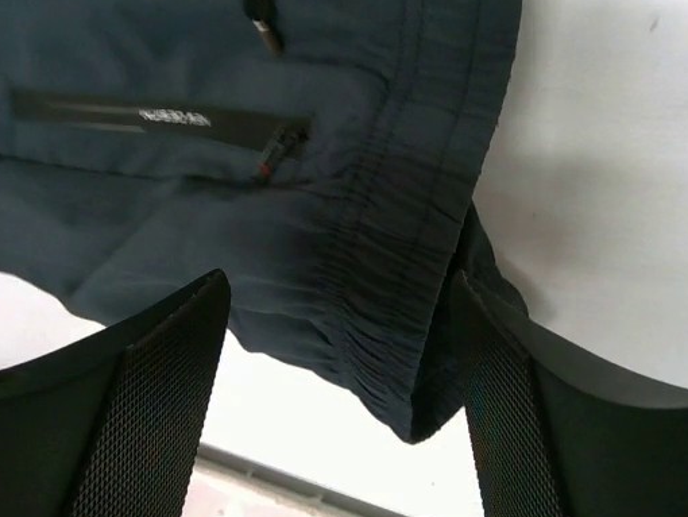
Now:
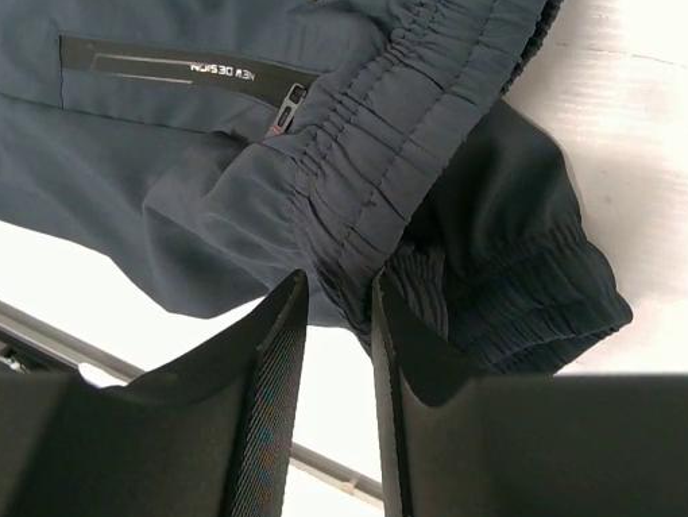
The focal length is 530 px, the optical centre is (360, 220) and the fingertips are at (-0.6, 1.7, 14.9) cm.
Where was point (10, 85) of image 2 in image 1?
out of view
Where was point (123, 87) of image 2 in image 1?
[74, 136]
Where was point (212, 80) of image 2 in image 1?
[167, 127]
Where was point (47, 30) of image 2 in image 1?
out of view
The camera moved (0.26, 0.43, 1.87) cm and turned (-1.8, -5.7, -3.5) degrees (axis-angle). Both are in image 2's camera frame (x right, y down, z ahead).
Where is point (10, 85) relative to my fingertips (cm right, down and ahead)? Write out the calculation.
Same point in image 1: out of view, so can't triangulate
Estimated depth ≈ 26.7 cm
Right of the camera ≈ -17.9 cm
Down from the camera ≈ -6.9 cm
Offset = (right, down, depth) - fingertips = (-17.9, -6.9, 26.7) - (-0.6, 1.7, 14.9) = (-17.3, -8.6, 11.8) cm
If I closed now, would that point be between the fingertips? no
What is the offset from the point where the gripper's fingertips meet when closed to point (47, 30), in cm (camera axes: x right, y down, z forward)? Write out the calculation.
Same point in image 1: out of view, so can't triangulate
Estimated depth ≈ 24.4 cm
Right of the camera ≈ -14.6 cm
Down from the camera ≈ -8.9 cm
Offset = (right, down, depth) - fingertips = (-14.6, -8.9, 24.4) - (-0.6, 1.7, 14.9) = (-14.0, -10.6, 9.5) cm
If I closed now, would that point be between the fingertips? no
